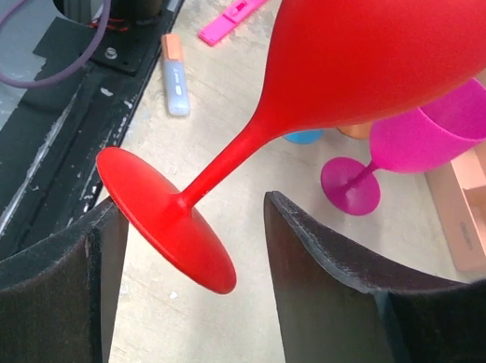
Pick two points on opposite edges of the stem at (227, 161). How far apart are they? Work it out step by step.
True size ≈ 4.2 cm
Endpoints: (183, 205), (261, 128)
Apparent size = √((261 − 183)² + (205 − 128)²) = 110 px
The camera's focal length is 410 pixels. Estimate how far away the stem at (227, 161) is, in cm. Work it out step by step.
Depth = focal length × true size / apparent size = 410 × 4.2 / 110 = 15.7 cm
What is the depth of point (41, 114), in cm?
41.8
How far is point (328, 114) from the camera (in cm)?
14.4
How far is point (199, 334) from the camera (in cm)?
35.4
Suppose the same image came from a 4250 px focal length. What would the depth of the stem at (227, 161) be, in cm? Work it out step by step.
Depth = focal length × true size / apparent size = 4250 × 4.2 / 110 = 162.3 cm
